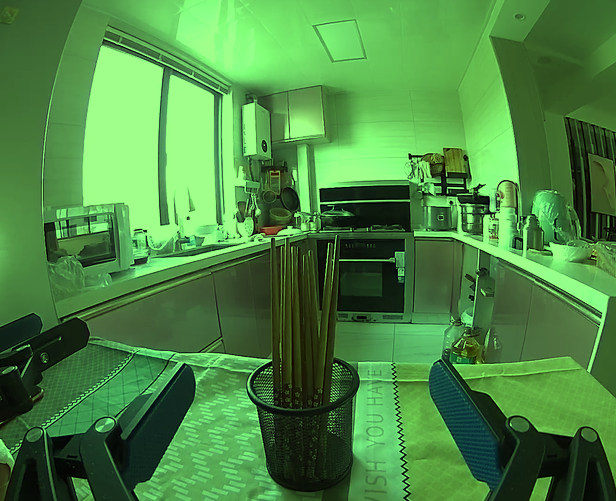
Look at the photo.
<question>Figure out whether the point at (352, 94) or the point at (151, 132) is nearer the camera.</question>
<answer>The point at (151, 132).</answer>
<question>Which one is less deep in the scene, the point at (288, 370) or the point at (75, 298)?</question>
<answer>The point at (288, 370).</answer>
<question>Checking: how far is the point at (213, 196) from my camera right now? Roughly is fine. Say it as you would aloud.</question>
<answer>Two hundred forty-three centimetres.</answer>
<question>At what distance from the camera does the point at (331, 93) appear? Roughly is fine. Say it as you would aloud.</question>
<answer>Two hundred eighty centimetres.</answer>
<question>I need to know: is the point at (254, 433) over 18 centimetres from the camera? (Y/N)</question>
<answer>Y.</answer>
